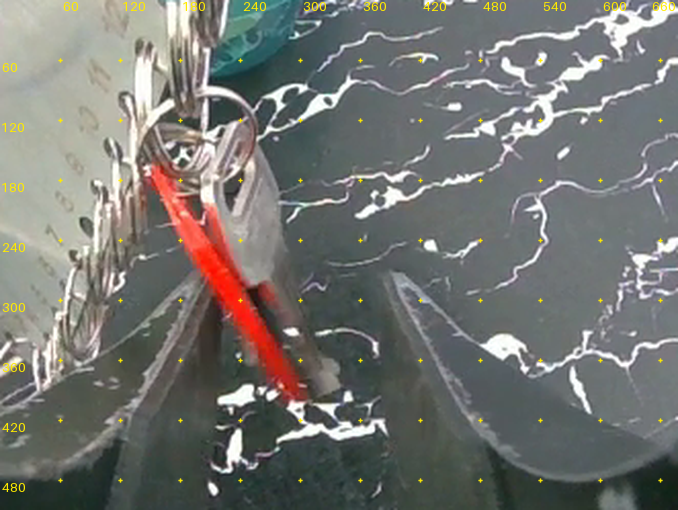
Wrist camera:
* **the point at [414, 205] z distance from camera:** 37.6 cm.
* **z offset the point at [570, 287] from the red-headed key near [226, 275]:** 24.0 cm.
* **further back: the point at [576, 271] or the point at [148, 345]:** The point at [576, 271].
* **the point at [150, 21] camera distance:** 9.7 cm.
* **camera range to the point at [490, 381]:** 9.6 cm.
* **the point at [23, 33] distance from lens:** 11.4 cm.
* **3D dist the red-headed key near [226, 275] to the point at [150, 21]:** 4.0 cm.
